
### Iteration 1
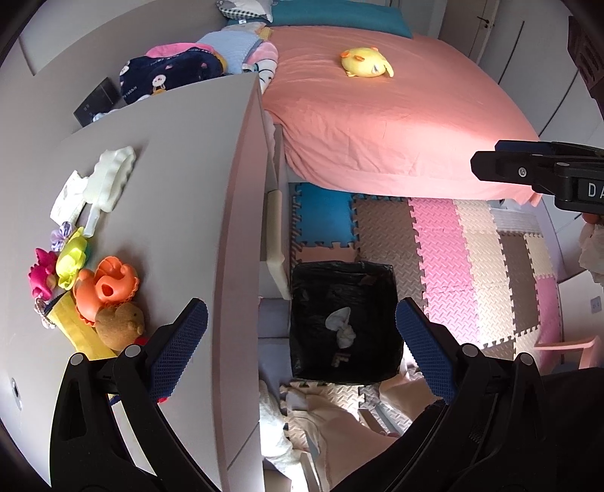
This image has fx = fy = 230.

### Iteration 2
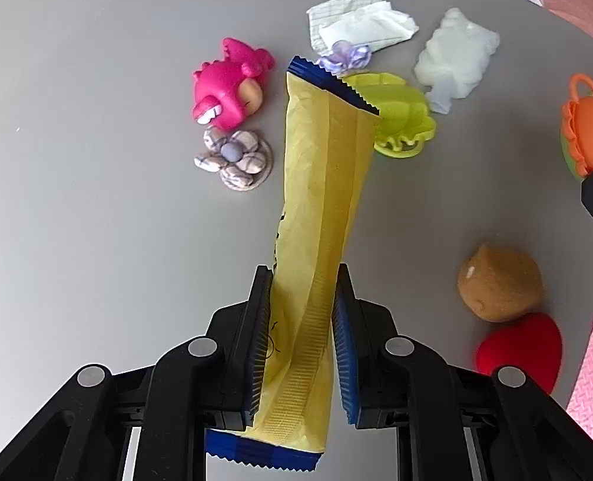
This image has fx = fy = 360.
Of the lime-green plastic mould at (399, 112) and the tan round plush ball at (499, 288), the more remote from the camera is the lime-green plastic mould.
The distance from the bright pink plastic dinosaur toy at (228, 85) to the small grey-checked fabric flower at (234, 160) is 42 millimeters.

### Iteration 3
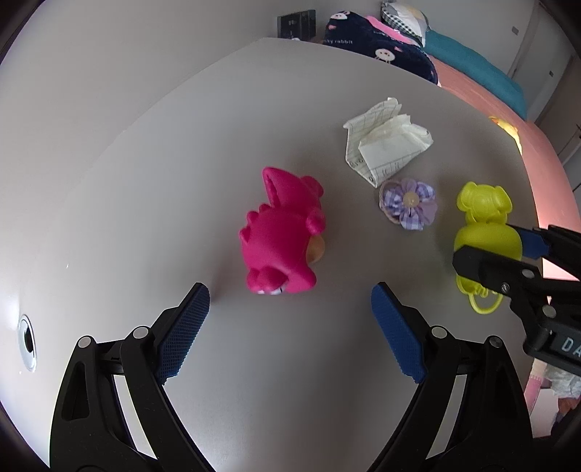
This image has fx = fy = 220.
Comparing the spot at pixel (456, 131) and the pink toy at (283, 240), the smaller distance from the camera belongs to the pink toy at (283, 240).
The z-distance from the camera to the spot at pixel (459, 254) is 97 millimeters.
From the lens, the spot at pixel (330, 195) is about 146 millimeters away.
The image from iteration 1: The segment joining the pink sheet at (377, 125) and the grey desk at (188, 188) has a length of 705 millimeters.
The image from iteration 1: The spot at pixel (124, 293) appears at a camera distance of 141 millimeters.

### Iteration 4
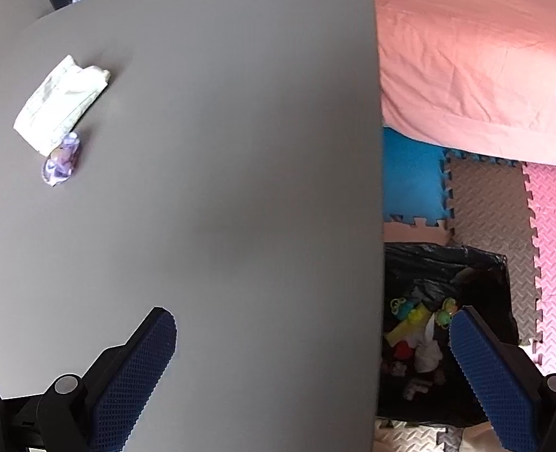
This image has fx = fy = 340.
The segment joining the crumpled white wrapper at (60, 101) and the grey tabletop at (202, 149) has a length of 134 millimeters.
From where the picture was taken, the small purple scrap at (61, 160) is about 189 millimeters away.
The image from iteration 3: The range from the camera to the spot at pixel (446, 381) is 44 millimeters.
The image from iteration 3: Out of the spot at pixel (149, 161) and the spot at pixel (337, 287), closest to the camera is the spot at pixel (337, 287).
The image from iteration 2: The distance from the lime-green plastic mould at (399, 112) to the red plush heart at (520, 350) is 137 millimeters.
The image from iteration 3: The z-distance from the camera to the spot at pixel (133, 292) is 115 millimeters.
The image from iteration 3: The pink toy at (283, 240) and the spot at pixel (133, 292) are 108 millimeters apart.
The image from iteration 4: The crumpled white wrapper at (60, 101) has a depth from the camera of 209 millimeters.
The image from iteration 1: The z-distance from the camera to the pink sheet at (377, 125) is 696 millimeters.
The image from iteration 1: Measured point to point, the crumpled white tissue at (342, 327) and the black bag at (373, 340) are 129 millimeters apart.
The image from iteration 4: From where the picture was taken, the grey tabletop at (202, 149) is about 189 millimeters away.
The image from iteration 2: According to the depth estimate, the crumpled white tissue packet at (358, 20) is 228 millimeters from the camera.
